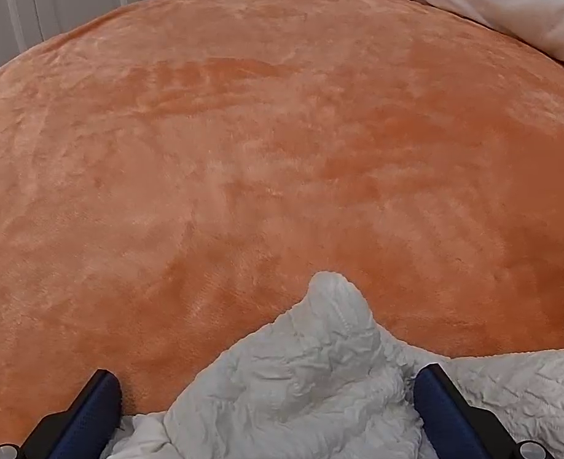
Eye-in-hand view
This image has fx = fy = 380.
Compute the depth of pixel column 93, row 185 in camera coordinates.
I'd say 16.0 centimeters.
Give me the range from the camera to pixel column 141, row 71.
Roughly 24.7 centimeters.
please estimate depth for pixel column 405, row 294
I'd say 13.4 centimeters.
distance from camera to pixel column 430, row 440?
Roughly 8.9 centimeters from the viewpoint.
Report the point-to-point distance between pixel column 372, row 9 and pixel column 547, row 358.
About 49.6 centimeters.
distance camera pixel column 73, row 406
Estimated at 8.0 centimeters.
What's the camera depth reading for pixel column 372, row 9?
Depth: 45.2 centimeters.
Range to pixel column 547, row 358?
That's 9.5 centimeters.
